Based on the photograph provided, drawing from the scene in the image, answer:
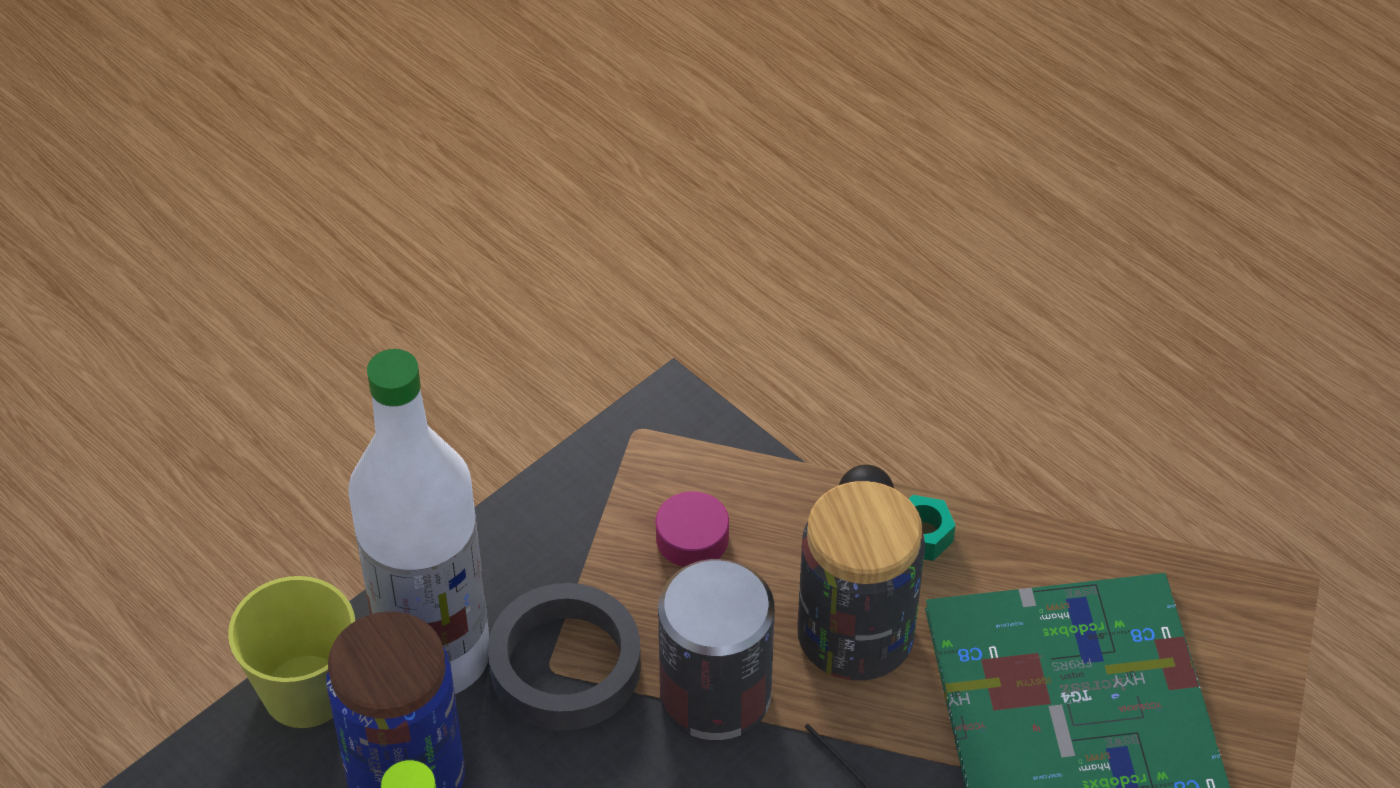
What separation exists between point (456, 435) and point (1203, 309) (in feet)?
2.912

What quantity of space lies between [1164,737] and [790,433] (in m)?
1.254

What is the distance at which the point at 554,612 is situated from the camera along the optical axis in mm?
1741

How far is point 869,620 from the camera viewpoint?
5.427 feet

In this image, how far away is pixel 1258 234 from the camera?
10.145 feet

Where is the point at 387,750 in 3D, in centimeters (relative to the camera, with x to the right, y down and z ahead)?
(-19.1, 21.8, 157.1)

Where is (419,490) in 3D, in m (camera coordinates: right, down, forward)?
(-0.170, 0.058, 1.551)

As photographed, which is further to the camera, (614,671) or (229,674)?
(229,674)

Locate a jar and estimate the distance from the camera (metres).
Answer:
[394, 700], 1.541 metres

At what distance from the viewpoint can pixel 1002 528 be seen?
179.6 centimetres

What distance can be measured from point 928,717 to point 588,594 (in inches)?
9.53

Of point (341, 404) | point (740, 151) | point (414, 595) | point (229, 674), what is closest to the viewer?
point (414, 595)

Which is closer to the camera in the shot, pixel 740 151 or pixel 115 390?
pixel 115 390

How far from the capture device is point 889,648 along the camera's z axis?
1689 millimetres

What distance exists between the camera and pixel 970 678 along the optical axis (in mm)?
1706

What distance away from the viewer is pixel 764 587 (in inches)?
64.23

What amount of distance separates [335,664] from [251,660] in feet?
0.480

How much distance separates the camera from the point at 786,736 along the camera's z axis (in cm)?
169.1
